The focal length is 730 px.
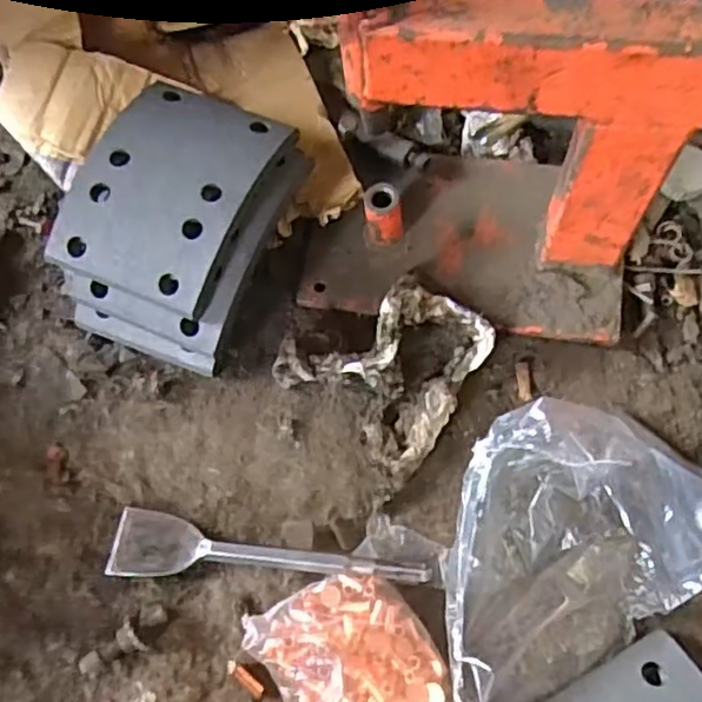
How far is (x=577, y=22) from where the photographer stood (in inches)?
15.25

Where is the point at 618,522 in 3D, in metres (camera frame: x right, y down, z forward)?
(0.192, 0.123, 0.521)

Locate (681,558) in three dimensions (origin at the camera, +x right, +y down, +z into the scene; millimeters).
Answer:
(227, 143, 500)

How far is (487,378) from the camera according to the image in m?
0.589

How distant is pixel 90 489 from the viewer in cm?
56.4

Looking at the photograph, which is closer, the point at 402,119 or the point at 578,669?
the point at 578,669

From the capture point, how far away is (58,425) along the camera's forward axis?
23.13 inches

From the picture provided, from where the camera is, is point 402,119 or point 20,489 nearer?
point 20,489

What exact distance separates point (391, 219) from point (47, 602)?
390mm

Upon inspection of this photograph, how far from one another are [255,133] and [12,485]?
1.104 ft

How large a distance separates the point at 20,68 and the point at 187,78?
17.1 centimetres

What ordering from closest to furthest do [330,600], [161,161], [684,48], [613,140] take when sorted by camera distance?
[684,48], [613,140], [330,600], [161,161]

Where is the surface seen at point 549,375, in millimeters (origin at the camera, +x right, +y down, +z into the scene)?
(161, 20, 589)

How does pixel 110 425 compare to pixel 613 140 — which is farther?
pixel 110 425

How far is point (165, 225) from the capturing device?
0.547 meters

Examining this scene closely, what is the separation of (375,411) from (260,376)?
0.099m

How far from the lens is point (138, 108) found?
59.2 cm

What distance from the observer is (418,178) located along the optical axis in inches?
25.08

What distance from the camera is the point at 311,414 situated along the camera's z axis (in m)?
0.579

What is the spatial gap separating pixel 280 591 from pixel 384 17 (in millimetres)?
386

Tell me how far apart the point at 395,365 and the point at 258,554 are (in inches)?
7.02

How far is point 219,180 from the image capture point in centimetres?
55.5

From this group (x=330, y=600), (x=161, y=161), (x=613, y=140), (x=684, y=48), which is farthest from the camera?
(x=161, y=161)
